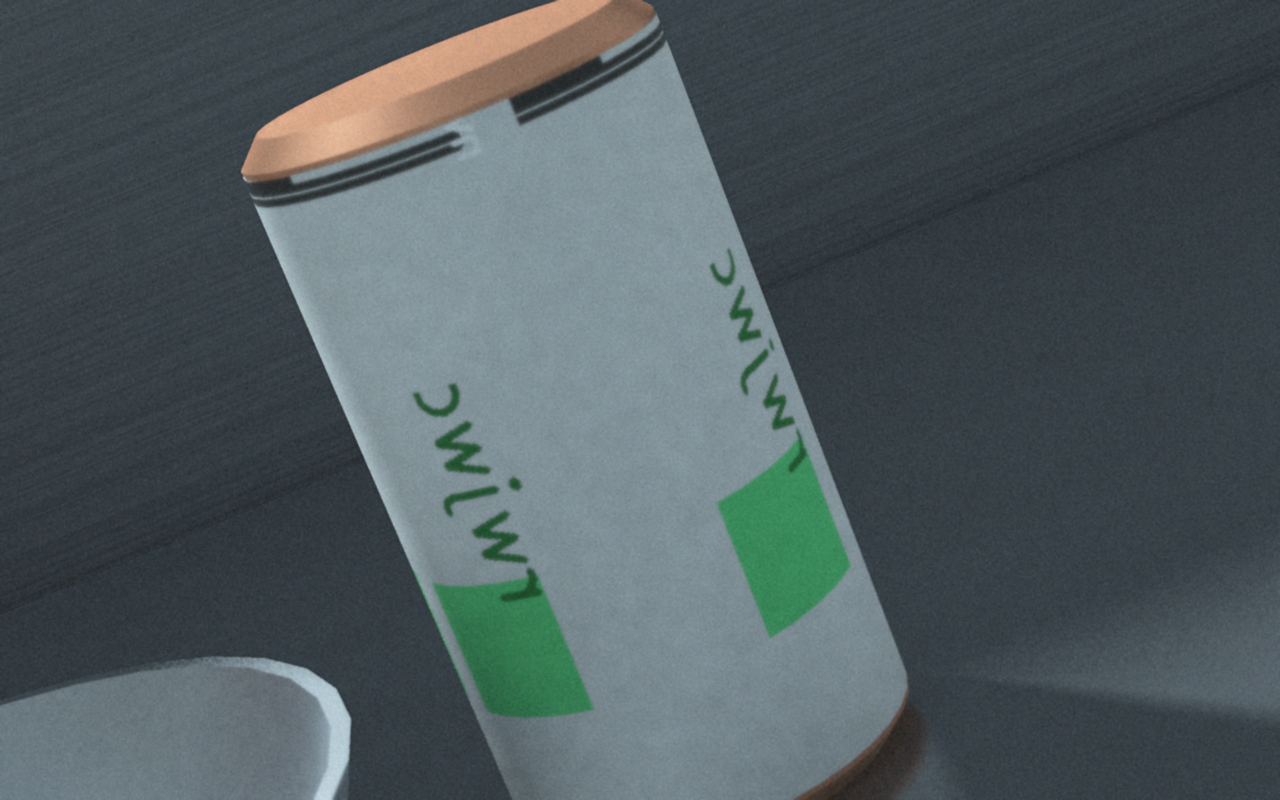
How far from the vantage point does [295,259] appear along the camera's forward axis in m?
0.35

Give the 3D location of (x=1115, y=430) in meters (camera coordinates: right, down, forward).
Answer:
(0.092, 0.006, 0.469)

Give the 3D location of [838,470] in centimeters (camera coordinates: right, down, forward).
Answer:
(4.2, 1.5, 50.9)

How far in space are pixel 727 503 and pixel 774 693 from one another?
3.0 cm

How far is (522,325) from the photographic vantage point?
0.34 meters

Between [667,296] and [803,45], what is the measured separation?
13.92 inches

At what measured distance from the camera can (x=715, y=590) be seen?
1.148ft

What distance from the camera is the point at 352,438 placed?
0.68 metres

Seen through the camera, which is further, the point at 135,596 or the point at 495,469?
the point at 135,596

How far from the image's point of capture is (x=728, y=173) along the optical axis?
2.255ft

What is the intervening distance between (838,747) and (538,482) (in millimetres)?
63

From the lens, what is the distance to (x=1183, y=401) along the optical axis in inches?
18.51

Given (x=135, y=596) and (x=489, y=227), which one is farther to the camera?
(x=135, y=596)

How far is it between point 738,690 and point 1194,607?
0.08m

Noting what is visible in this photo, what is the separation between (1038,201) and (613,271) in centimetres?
34.2

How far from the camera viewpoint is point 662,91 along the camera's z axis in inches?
13.70

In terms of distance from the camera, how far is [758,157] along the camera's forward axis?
688 mm

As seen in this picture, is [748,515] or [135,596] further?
[135,596]

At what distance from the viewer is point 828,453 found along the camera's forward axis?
1.713 ft

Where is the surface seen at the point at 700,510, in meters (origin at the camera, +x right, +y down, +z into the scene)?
(0.009, 0.016, 0.348)

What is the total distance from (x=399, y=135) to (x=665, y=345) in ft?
0.16
